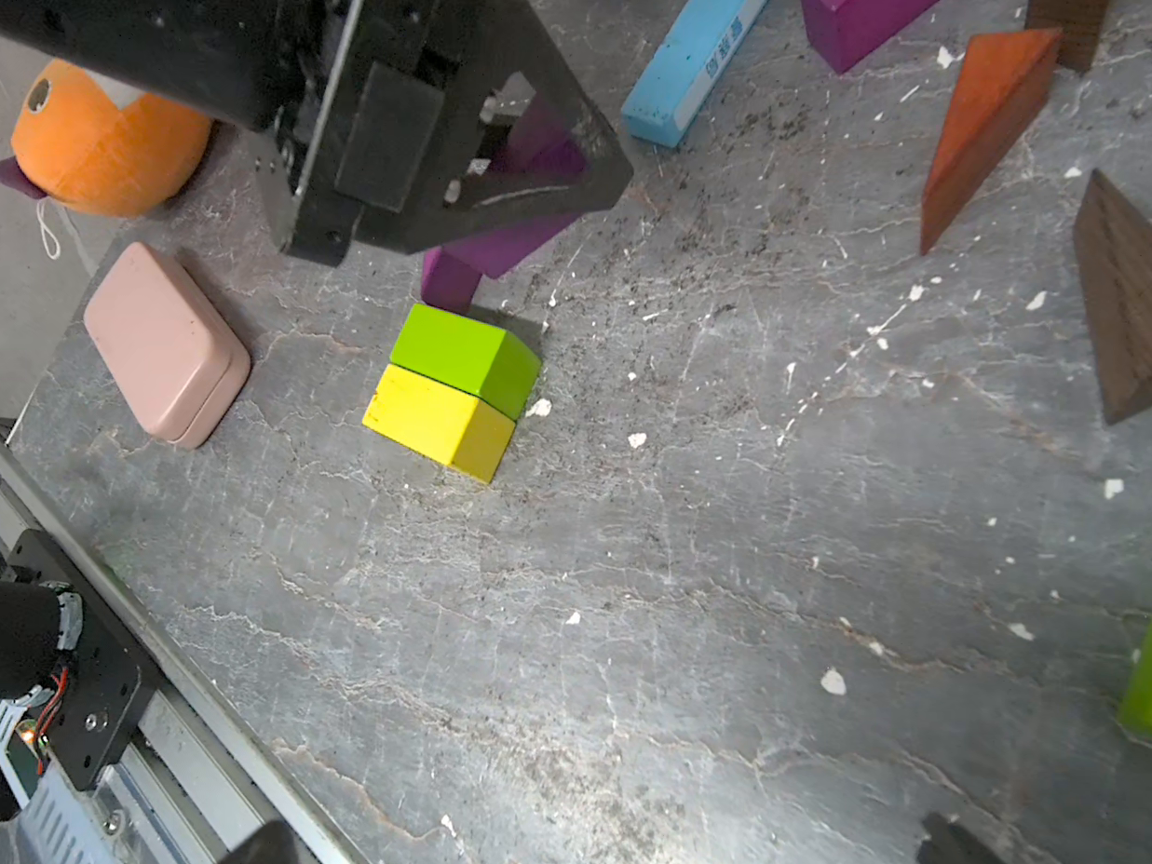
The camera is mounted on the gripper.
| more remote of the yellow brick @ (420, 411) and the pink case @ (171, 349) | the pink case |
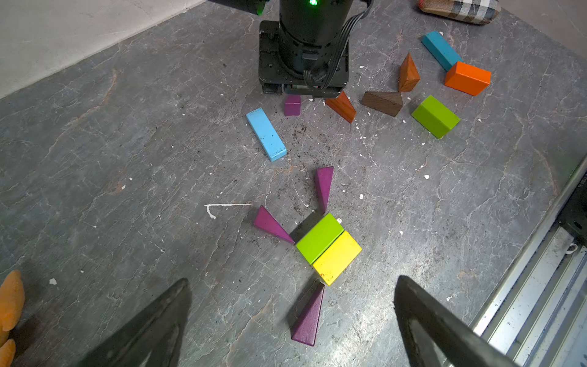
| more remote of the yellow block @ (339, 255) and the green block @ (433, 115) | the green block |
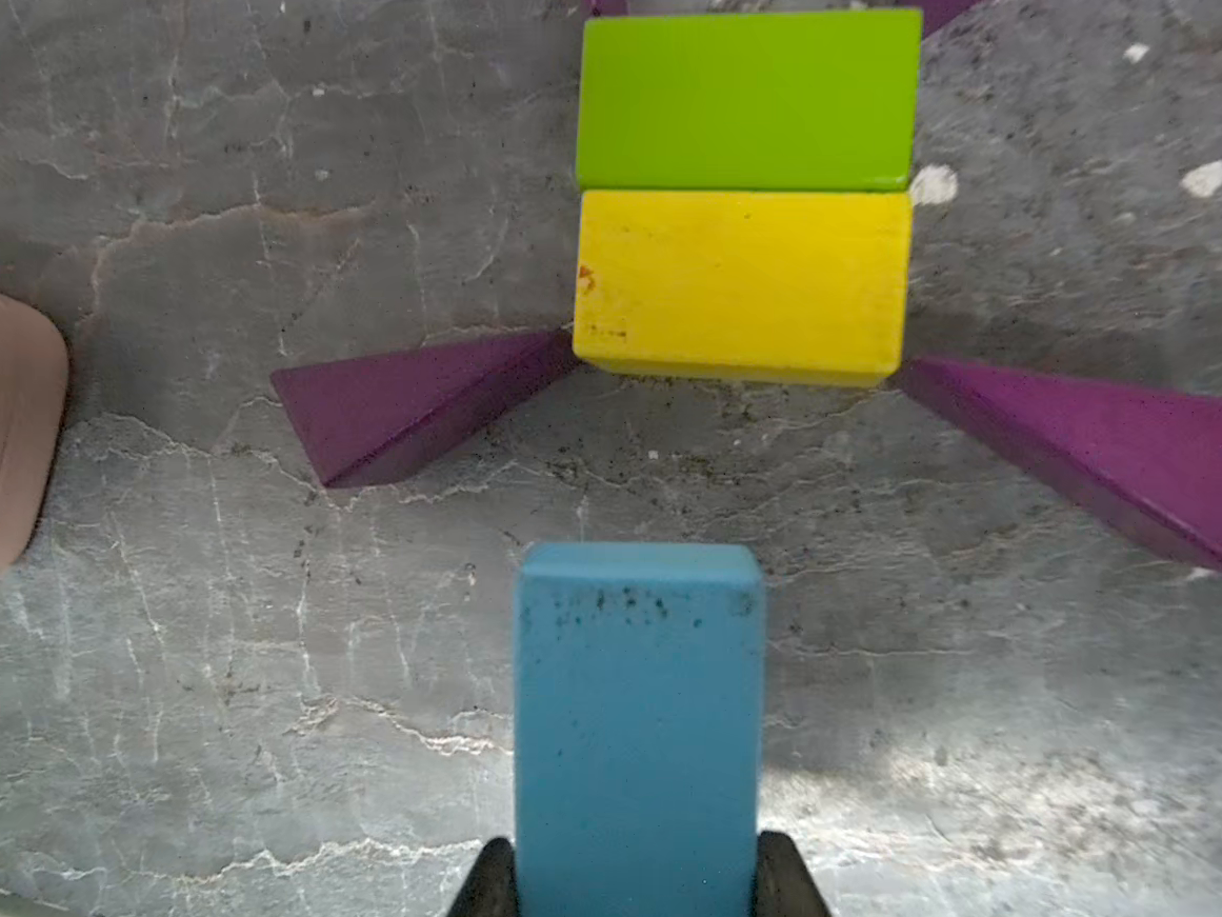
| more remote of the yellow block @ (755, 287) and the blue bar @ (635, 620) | the yellow block |
